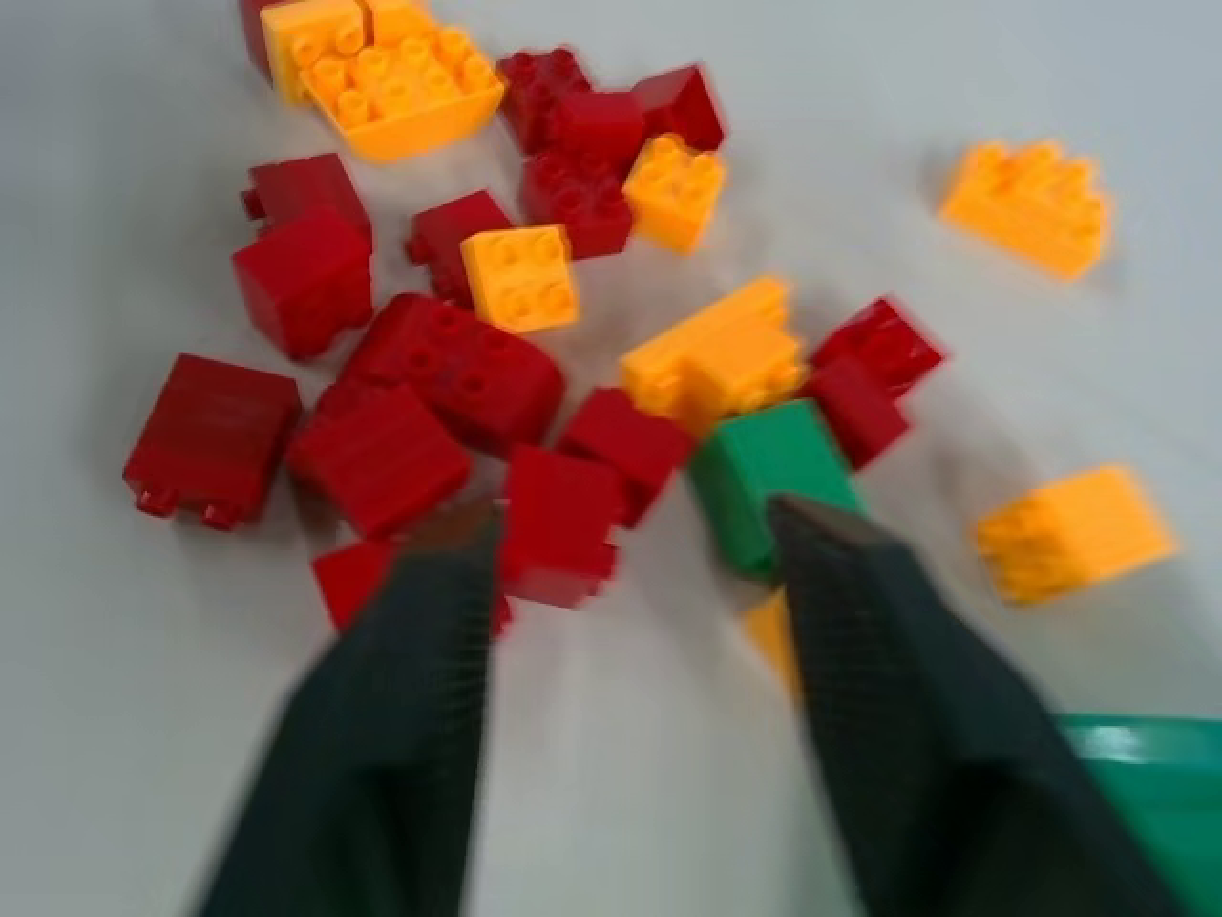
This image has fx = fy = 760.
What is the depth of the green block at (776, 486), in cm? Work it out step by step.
Actual size ≈ 4.0 cm
Edge pixels: (709, 518), (840, 456)
Apparent size = √((840 − 709)² + (518 − 456)²) = 145 px
Depth = focal length × actual size ÷ apparent size = 760 × 4.0 ÷ 145 = 21.0 cm
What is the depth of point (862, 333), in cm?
23.5
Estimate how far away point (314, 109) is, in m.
0.263
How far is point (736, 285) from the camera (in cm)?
25.9
